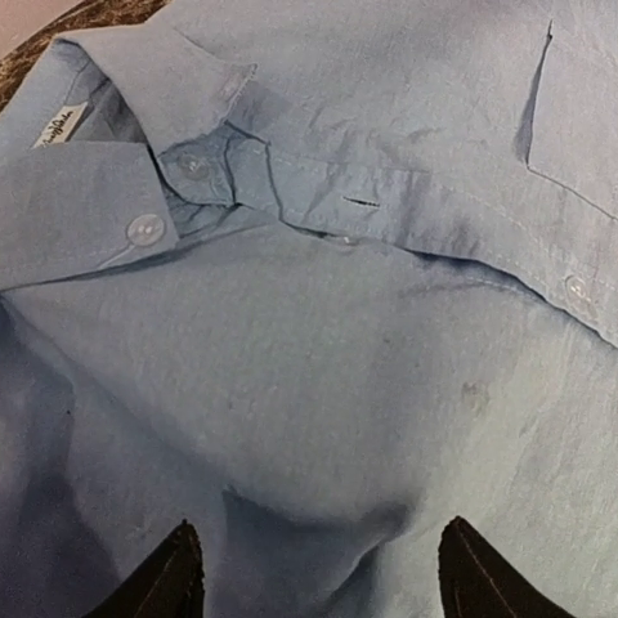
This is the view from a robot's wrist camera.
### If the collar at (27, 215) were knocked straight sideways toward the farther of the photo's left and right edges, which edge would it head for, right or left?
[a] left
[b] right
[b] right

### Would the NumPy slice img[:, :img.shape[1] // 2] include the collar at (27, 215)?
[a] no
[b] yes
[b] yes

